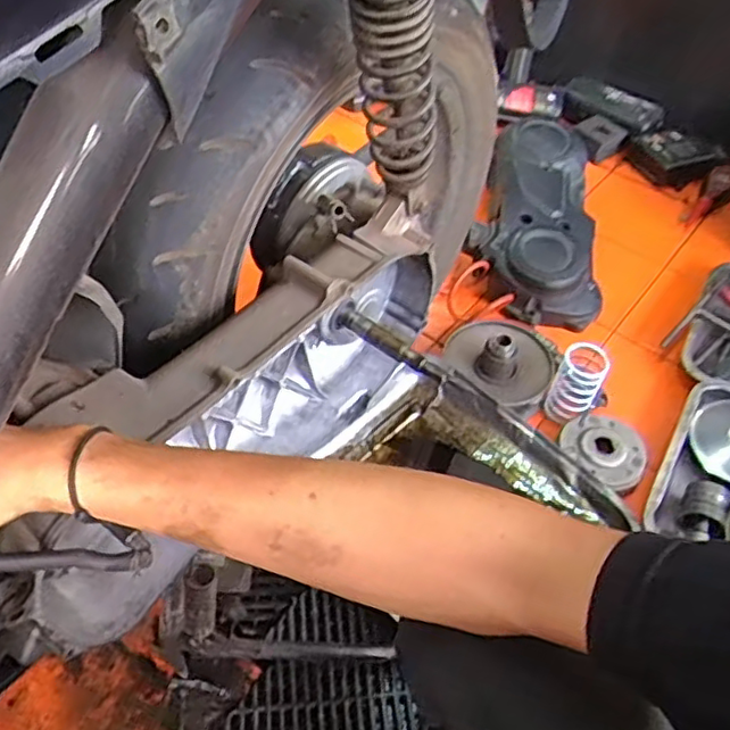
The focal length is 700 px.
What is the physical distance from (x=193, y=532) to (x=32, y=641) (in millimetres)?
256

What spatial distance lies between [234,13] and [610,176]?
1127 mm

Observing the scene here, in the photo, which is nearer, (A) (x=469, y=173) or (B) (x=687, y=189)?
(A) (x=469, y=173)

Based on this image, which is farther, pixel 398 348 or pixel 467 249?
pixel 467 249

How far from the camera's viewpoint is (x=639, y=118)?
52.14 inches

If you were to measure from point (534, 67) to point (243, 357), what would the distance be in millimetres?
1074

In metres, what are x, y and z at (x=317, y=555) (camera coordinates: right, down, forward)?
(-0.024, 0.098, 0.357)

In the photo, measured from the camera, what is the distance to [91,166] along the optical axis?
26.1 centimetres

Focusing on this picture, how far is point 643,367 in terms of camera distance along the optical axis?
1044mm

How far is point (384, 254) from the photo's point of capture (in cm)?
59.1

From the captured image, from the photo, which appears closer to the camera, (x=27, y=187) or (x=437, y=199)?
(x=27, y=187)

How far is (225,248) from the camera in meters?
0.543

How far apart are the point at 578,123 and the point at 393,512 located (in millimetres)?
1222

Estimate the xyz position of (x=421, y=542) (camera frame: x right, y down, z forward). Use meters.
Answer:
(0.028, 0.089, 0.350)

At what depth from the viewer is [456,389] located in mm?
930

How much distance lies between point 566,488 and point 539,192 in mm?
530

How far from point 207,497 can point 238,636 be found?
419 mm

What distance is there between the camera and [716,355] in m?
1.009

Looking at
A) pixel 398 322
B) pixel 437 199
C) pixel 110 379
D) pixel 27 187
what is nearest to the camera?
pixel 27 187

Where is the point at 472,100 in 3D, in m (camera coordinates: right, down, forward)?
(0.115, -0.282, 0.744)

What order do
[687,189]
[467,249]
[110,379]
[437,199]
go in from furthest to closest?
[687,189], [467,249], [437,199], [110,379]

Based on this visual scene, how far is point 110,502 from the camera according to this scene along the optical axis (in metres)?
0.364

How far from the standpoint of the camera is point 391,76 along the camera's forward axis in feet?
1.610
